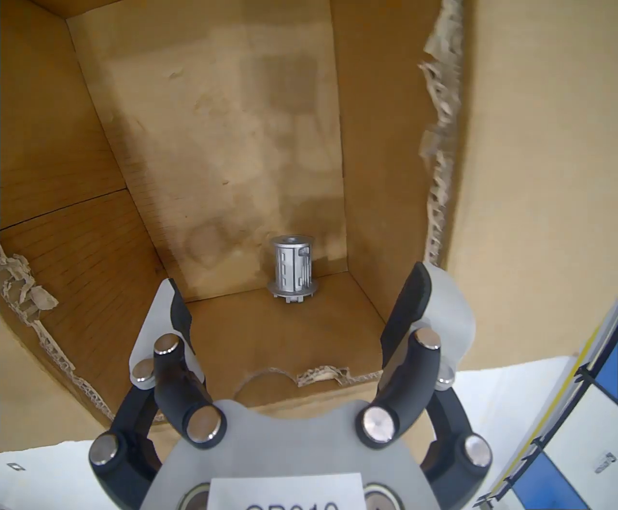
- Looking at this photo, is the spot at pixel 422,280 or the spot at pixel 91,233 farther from where the picture was taken? Use a full sentence.
- In this photo, of the spot at pixel 422,280 and the spot at pixel 91,233, the more distant one is the spot at pixel 91,233.
- Which has the larger distance to the camera, the spot at pixel 441,463 or the spot at pixel 71,223? Use a full sentence.
- Comparing the spot at pixel 441,463 with the spot at pixel 71,223, the object at greater depth is the spot at pixel 71,223.
- How much distance separates the camera from the spot at pixel 64,309? Round it. Use a full sentence.
- The z-distance from the camera to the spot at pixel 64,309 is 14 cm.
- Which one is closer up, the spot at pixel 503,313 or the spot at pixel 441,422? Use a full sentence.
- Between the spot at pixel 503,313 and the spot at pixel 441,422, the one more in the foreground is the spot at pixel 441,422.
- If you measured straight from the spot at pixel 422,280 to the spot at pixel 64,309 with a ruler, what would you get? Round it. Use a full sentence.
- The real-world distance between the spot at pixel 422,280 and the spot at pixel 64,309 is approximately 20 cm.
- The spot at pixel 441,422 from the spot at pixel 71,223, distance? Round it. Use a full sentence.
- A straight line from the spot at pixel 441,422 to the spot at pixel 71,223 would be 24 cm long.
